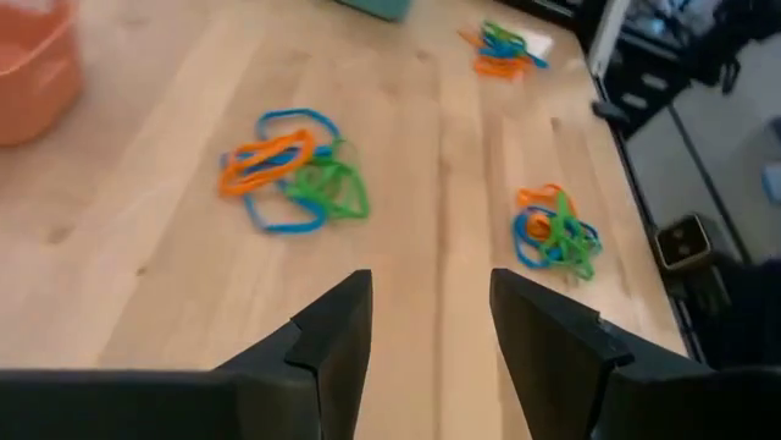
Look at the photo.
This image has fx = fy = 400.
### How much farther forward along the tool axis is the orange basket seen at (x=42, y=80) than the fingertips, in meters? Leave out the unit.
0.151

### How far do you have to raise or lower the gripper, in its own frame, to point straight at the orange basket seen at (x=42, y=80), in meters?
0.056 up

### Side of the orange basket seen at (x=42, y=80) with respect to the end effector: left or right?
left

